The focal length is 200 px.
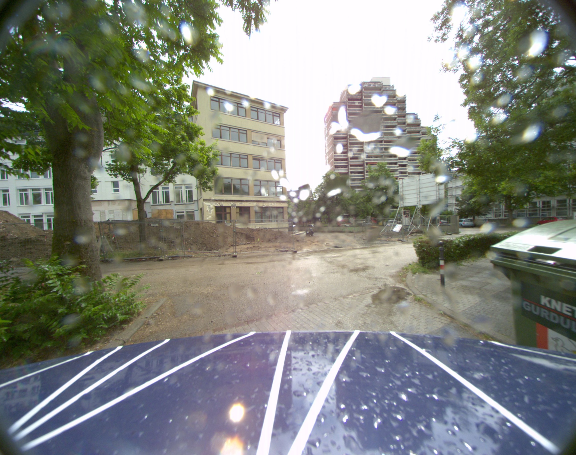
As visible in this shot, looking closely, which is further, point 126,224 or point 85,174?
point 126,224

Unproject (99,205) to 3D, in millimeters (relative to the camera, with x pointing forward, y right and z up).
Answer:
(29381, -27589, 3573)

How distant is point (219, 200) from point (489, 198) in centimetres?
4568

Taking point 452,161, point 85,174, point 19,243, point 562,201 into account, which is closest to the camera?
point 85,174

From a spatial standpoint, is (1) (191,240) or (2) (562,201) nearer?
(1) (191,240)

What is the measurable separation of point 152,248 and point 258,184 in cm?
2306

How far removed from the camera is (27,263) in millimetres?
9680

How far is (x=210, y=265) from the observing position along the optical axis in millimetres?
9414

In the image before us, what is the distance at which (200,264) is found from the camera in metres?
9.50

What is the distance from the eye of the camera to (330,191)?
42.5m

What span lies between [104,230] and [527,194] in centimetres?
5391

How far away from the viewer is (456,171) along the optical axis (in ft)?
24.3

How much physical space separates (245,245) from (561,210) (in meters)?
51.1

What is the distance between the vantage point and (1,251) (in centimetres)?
1007

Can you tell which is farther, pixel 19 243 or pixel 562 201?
pixel 562 201

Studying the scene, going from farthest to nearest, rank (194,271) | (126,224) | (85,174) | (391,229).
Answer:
(391,229) → (126,224) → (194,271) → (85,174)

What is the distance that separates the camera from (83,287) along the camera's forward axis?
123 inches

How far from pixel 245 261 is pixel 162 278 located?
384 centimetres

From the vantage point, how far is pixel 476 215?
46897 millimetres

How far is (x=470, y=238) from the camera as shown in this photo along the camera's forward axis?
7485 millimetres

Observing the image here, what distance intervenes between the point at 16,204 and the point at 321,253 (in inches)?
1972

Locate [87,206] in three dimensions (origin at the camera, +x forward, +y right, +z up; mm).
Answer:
(29253, -29197, 3364)

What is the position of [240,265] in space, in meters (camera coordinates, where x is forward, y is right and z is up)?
(9.19, -2.22, -1.63)
